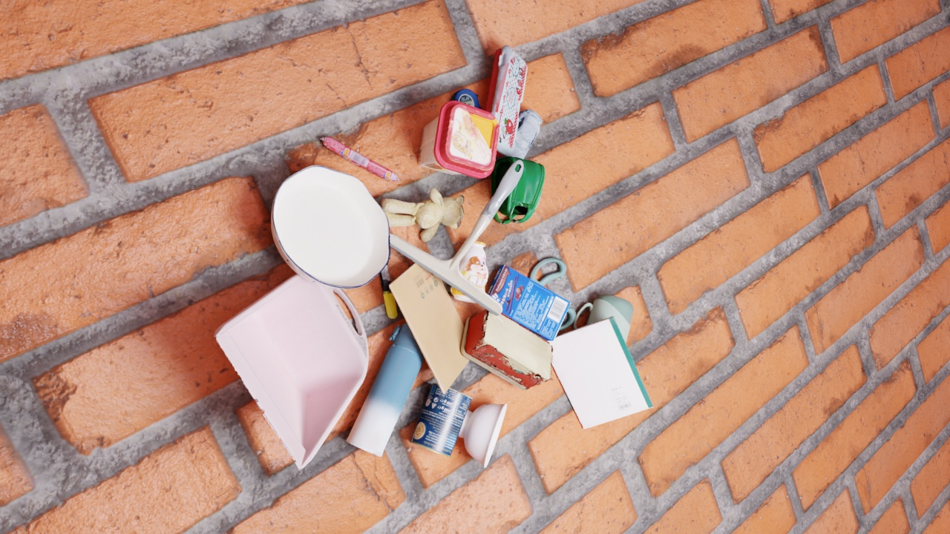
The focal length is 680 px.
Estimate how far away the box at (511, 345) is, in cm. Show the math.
Edges: (464, 325), (550, 374)
Physical size ≈ 18.1 cm
Apparent size = √((550 - 464)² + (374 - 325)²) = 99 px
Distance = focal length × physical size / apparent size = 680 × 18.1 / 99 = 124.3 cm
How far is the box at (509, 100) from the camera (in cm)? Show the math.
Edges: (514, 52), (498, 150)
Physical size ≈ 18.3 cm
Apparent size = √((514 - 498)² + (150 - 52)²) = 99 px
Distance = focal length × physical size / apparent size = 680 × 18.3 / 99 = 125.7 cm
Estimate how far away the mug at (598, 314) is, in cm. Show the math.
Edges: (576, 312), (629, 332)
Physical size ≈ 11.4 cm
Apparent size = √((629 - 576)² + (332 - 312)²) = 57 px
Distance = focal length × physical size / apparent size = 680 × 11.4 / 57 = 136.0 cm
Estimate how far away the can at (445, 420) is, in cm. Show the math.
Edges: (453, 389), (430, 450)
Physical size ≈ 11.3 cm
Apparent size = √((453 - 430)² + (450 - 389)²) = 65 px
Distance = focal length × physical size / apparent size = 680 × 11.3 / 65 = 118.2 cm
